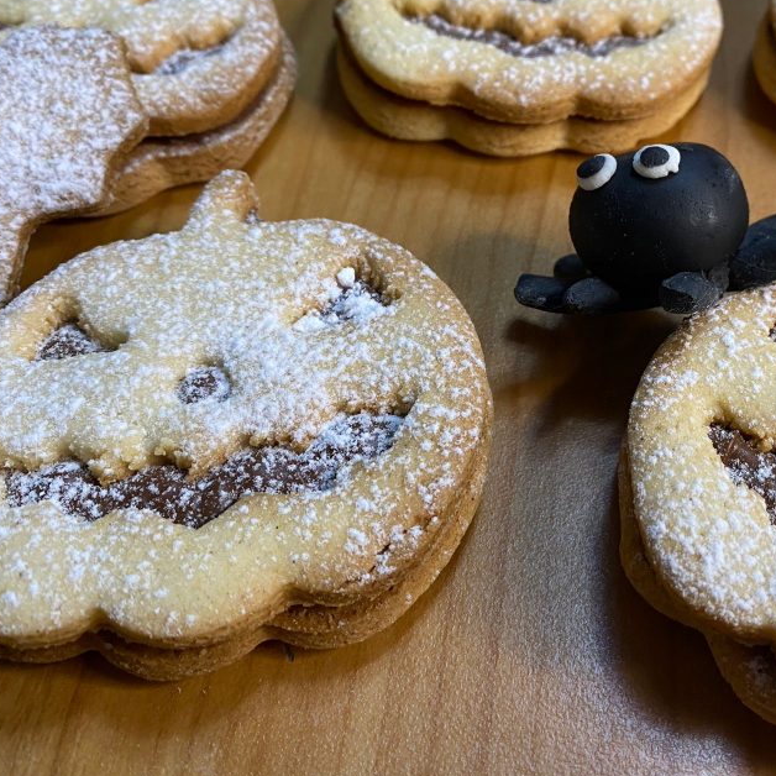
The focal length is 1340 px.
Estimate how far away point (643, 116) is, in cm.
22.4
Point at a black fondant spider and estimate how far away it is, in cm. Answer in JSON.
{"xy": [676, 236], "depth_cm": 17.9}
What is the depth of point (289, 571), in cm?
16.4
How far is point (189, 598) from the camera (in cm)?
16.1
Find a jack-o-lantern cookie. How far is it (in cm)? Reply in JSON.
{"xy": [527, 33], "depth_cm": 22.8}
